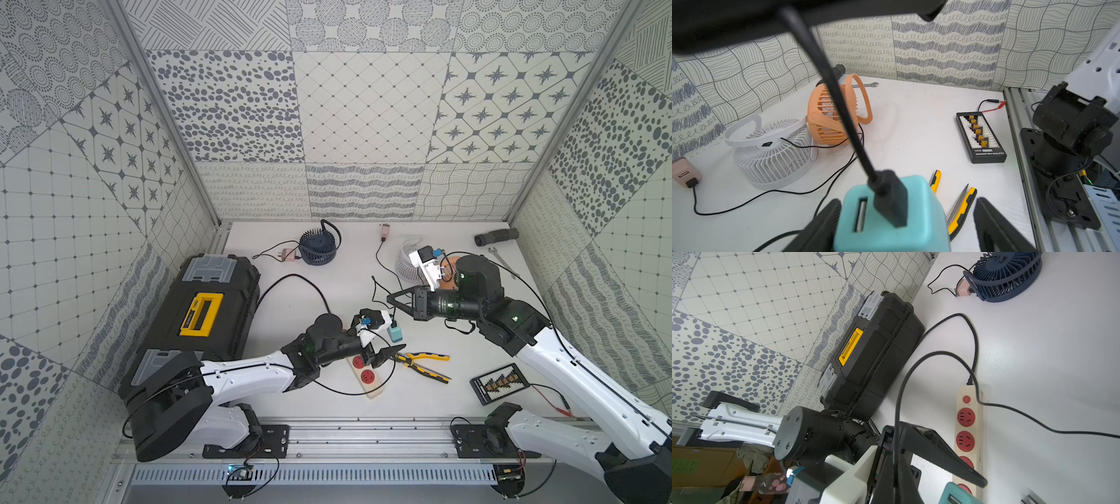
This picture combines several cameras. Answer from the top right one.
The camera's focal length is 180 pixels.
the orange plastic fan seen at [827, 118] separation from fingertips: 29.0 cm.
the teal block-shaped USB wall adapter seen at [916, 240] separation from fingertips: 3.0 cm.
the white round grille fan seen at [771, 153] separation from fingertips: 34.0 cm.
